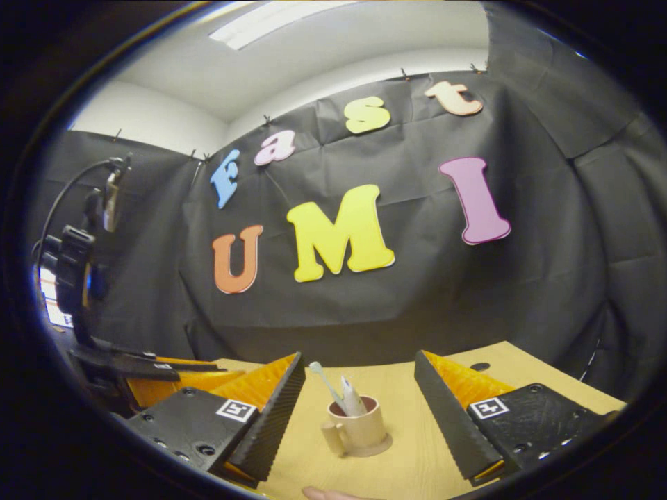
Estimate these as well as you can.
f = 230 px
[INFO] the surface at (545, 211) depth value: 16.0 inches
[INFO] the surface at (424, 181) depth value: 25.0 inches
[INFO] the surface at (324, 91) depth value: 69.1 inches
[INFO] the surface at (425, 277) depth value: 21.7 inches
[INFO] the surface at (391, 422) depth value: 10.7 inches
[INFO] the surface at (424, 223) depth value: 23.4 inches
